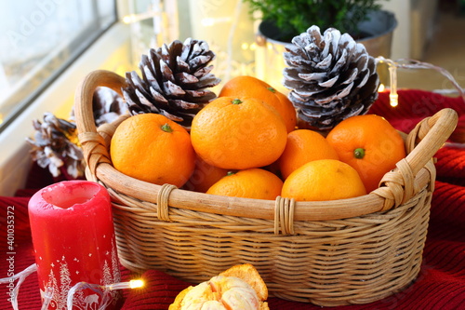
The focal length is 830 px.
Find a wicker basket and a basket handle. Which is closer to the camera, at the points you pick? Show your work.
Wicker basket: at (276, 227), depth: about 51.3 cm
Basket handle: at (87, 115), depth: about 58.9 cm
Compare the depths: 51.3 < 58.9
Closer: wicker basket
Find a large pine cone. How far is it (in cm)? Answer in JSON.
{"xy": [329, 77], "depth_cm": 61.2}
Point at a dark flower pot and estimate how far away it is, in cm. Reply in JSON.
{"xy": [367, 38], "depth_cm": 85.5}
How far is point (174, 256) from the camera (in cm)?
55.4
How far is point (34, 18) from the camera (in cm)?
83.2
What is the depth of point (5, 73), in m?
0.78
